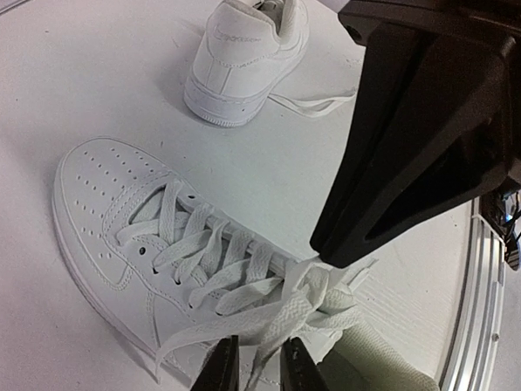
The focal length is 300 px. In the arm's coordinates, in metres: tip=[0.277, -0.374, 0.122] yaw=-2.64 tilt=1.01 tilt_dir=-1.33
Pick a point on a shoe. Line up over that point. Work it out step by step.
Shoe: at (255, 41)
Spot straight below the gripper: (265, 347)
Gap right in the image ≈ -0.003 m
Gap up in the image ≈ 0.194 m
Image right, in the arm's axes = (cos(yaw), sin(yaw)) = (cos(-2.64), sin(-2.64)) = (-0.877, -0.481)
Image up, in the arm's axes = (-sin(yaw), cos(yaw)) = (0.481, -0.877)
Move = gap right · image right + gap up · image up = -0.003 · (-0.877, -0.481) + 0.194 · (0.481, -0.877) = (0.096, -0.169) m
New position = tip + move = (0.277, -0.374) + (0.096, -0.169) = (0.373, -0.543) m
Distance to move = √(0.096² + (-0.169)²) = 0.194 m
Lined up to begin with (within 0.02 m)? 0.194 ≥ 0.02, so no
